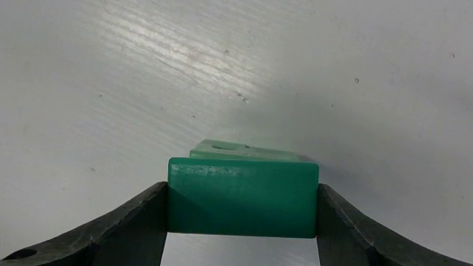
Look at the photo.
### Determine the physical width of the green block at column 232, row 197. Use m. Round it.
around 0.03 m

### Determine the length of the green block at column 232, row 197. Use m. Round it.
around 0.06 m

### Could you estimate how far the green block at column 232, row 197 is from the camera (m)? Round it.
around 0.14 m

